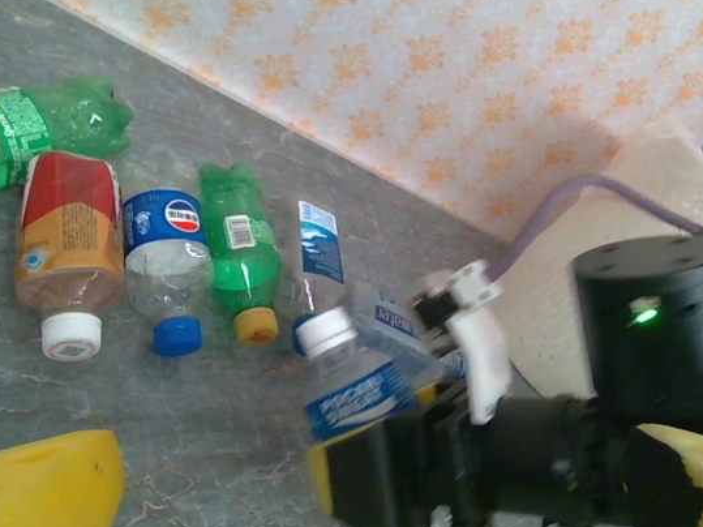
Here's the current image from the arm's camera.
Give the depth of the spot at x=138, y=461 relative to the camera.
Approximately 30.8 centimetres.
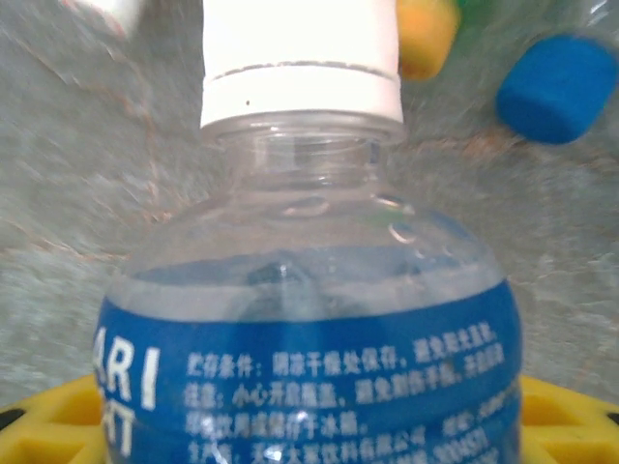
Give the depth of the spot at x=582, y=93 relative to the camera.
Approximately 11.1 centimetres.
